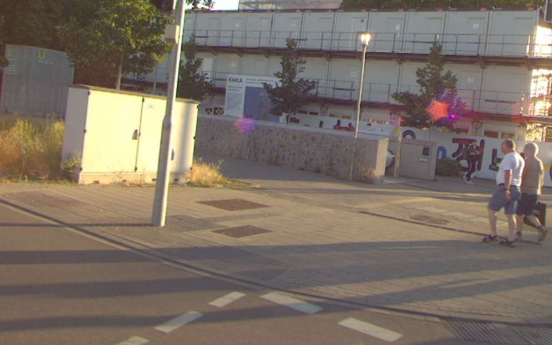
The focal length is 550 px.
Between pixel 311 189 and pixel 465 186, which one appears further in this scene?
pixel 465 186

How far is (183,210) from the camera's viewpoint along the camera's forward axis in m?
9.31

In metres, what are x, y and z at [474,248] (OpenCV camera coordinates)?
(3.18, 1.17, 8.65)

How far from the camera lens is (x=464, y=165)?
1074 inches

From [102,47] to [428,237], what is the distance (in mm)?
9884

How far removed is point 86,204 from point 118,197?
1226 millimetres

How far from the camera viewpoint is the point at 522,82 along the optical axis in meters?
27.1

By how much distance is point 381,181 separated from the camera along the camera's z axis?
697 inches

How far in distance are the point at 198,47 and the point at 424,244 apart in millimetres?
33757

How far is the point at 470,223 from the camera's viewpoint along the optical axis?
11587 millimetres

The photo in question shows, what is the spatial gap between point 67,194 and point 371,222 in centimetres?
531

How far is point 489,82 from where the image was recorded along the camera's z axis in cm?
2819

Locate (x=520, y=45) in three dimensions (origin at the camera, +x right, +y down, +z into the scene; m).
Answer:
(12.58, -6.27, 26.87)

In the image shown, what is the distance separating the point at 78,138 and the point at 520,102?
23491mm

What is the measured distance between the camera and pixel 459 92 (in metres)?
29.1

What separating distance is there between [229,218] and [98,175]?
2.88 meters

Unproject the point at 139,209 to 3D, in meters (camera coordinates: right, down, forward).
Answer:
(-2.11, 0.56, 8.89)

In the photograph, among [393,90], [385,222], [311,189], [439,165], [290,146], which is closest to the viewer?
[385,222]

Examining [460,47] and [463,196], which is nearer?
[463,196]

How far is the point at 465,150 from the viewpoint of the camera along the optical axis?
2252 centimetres

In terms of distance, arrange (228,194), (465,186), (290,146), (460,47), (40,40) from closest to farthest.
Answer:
1. (228,194)
2. (290,146)
3. (465,186)
4. (460,47)
5. (40,40)

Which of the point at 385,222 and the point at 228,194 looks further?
the point at 228,194

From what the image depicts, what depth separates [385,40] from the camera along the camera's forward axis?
104ft
